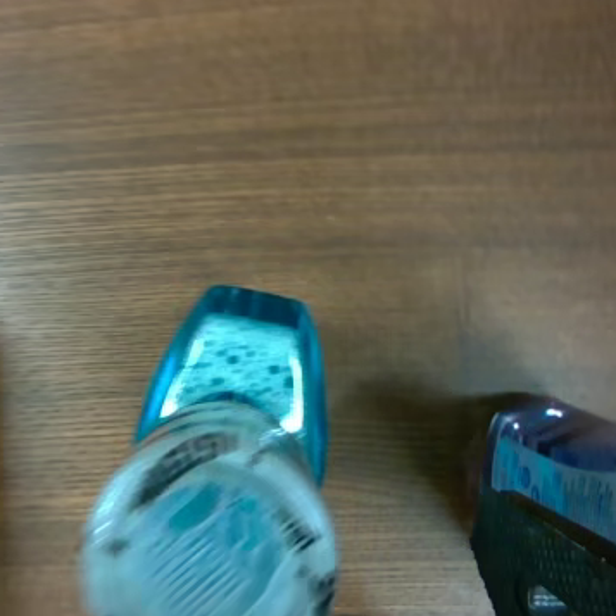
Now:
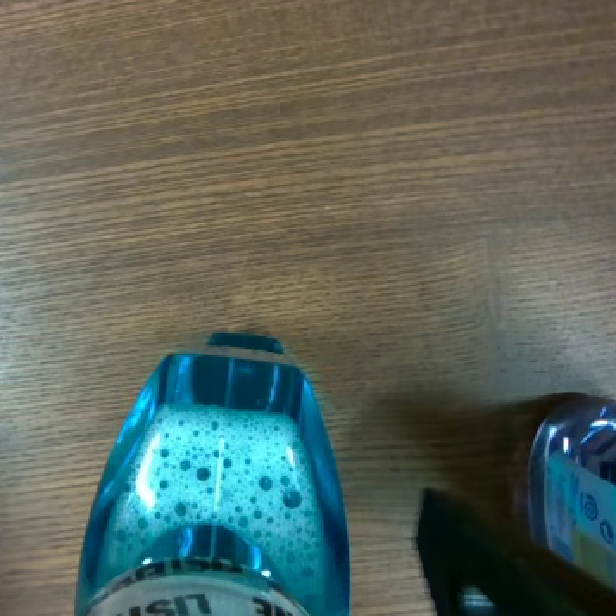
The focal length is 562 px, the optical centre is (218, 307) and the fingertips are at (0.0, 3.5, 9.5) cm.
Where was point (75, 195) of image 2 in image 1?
[118, 188]
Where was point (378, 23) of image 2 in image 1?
[386, 70]
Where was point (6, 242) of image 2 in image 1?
[54, 221]
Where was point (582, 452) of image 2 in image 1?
[525, 435]
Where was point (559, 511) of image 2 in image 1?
[503, 481]
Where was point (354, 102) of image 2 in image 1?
[360, 133]
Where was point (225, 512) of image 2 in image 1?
[245, 385]
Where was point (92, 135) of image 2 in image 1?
[137, 139]
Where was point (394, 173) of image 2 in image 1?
[388, 195]
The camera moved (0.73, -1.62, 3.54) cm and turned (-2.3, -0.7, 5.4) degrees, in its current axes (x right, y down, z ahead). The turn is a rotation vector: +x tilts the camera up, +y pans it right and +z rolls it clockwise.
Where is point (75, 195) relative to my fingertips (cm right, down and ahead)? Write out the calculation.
Match in image 1: (118, 188)
Lens distortion: small
Without the rotation = (118, 188) rotated by (2.3, 0.7, -5.4) degrees = (112, 174)
Parallax in x = 112 - 75 = 37 px
Pixels from centre = 112 - 218 = -106 px
Depth = (focal length * move right - pixels from centre * move ahead) / parallax = (562 * 0.73 - (-106) * 3.54) / 37 = (410.26 - (-375.24)) / 37 = 785.5 / 37 = 21.2 cm
Right of the camera = (x - centre x) * depth / focal length = (75 - 218) * 21.2 / 562 = -5.4 cm
Down from the camera = (y - centre y) * depth / focal length = (195 - 307) * 21.2 / 562 = -4.2 cm
Offset = (right, down, depth) - fingertips = (-5.4, -4.2, 21.2) - (0.0, 3.5, 9.5) = (-5.4, -7.7, 11.7) cm
Between the fingers? no
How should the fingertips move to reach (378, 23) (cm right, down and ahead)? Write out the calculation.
Match in image 1: (386, 70)
Lens distortion: small
Without the rotation = (386, 70) rotated by (2.3, 0.7, -5.4) degrees = (372, 27)
Parallax in x = 372 - 378 = -6 px, too small to triangulate
Depth ~ 20.5 cm
Right of the camera ~ 5.9 cm
Down from the camera ~ -10.5 cm
Offset = (right, down, depth) - fingertips = (5.9, -10.5, 20.5) - (0.0, 3.5, 9.5) = (5.9, -14.0, 11.0) cm
Between the fingers? no
